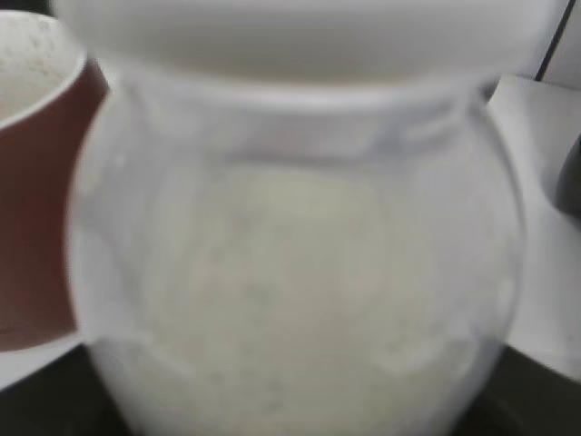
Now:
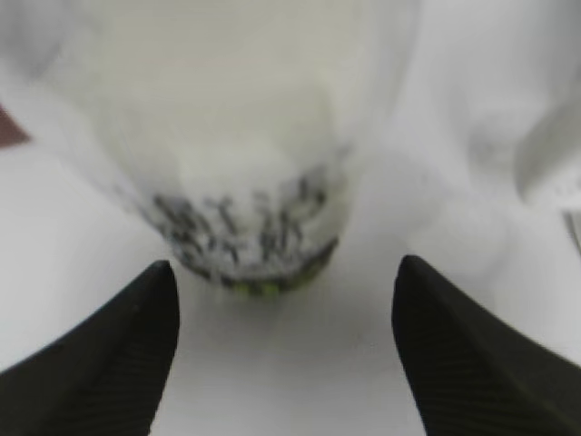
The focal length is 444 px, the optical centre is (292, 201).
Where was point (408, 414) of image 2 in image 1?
out of view
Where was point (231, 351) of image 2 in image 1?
out of view
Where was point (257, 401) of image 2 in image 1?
out of view
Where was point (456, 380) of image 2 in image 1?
on the gripper
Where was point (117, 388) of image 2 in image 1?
on the gripper
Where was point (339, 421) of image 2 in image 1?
out of view
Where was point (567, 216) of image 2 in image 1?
out of view
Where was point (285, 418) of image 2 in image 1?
out of view
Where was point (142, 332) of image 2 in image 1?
on the gripper
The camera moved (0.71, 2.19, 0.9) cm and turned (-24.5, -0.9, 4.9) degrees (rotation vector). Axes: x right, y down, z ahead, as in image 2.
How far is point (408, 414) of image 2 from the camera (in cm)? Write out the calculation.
Same point in image 1: out of view, so can't triangulate
Estimated depth ~ 11.6 cm
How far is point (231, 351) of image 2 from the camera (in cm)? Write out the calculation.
Same point in image 1: out of view, so can't triangulate
Estimated depth ~ 12.3 cm
